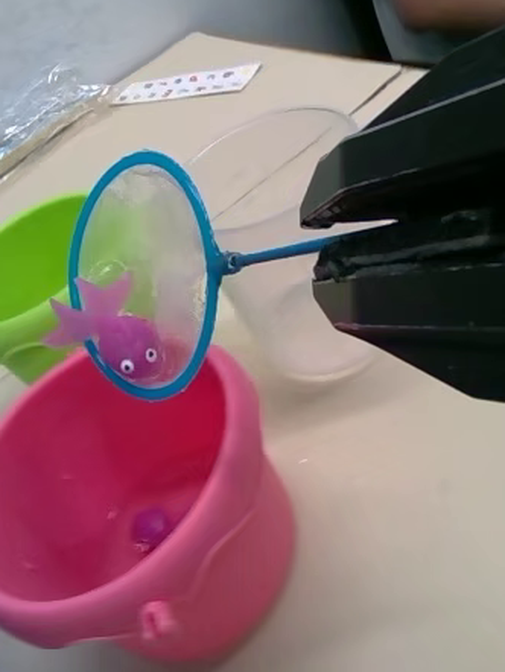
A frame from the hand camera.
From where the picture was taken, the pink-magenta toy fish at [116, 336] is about 20.0 cm away.
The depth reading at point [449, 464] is 26.6 cm.
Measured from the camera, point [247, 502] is 19.8 cm away.
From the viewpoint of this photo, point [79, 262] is 20.8 cm away.
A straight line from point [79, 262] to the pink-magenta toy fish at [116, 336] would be 3.1 cm long.
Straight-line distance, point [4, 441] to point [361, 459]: 15.4 cm.
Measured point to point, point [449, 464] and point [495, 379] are 21.9 cm apart.
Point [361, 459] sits 28.3 cm from the camera.
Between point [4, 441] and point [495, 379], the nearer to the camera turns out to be point [495, 379].
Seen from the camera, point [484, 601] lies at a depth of 23.2 cm.
